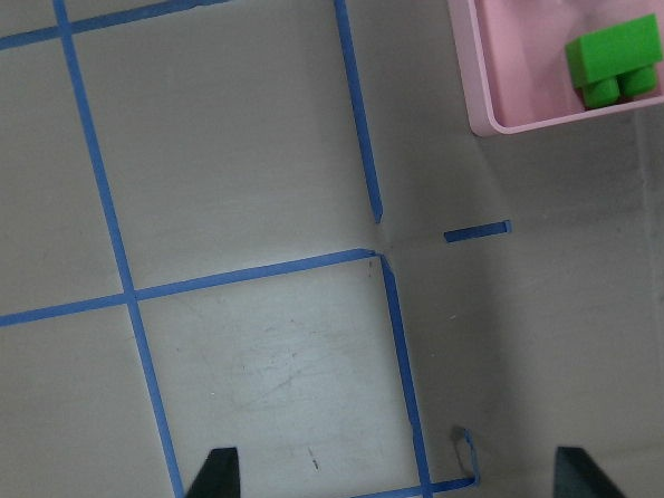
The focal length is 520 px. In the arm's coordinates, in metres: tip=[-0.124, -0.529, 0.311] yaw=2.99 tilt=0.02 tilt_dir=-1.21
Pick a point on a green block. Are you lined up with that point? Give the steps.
Green block: at (615, 56)
Where the gripper would land: (378, 297)
Offset right in the image ≈ 0.194 m
Offset up in the image ≈ 0.199 m
Image right, in the arm's axes = (cos(yaw), sin(yaw)) = (cos(2.99), sin(2.99)) = (-0.989, 0.151)
Image up, in the arm's axes = (-sin(yaw), cos(yaw)) = (-0.151, -0.989)
Move = offset right × image right + offset up × image up = 0.194 × (-0.989, 0.151) + 0.199 × (-0.151, -0.989) = (-0.222, -0.168) m
Target = tip + move = (-0.124, -0.529) + (-0.222, -0.168) = (-0.346, -0.697) m
Distance to move = √((-0.222)² + (-0.168)²) = 0.278 m
Lined up (within 0.02 m)? 0.278 ≥ 0.02, so no
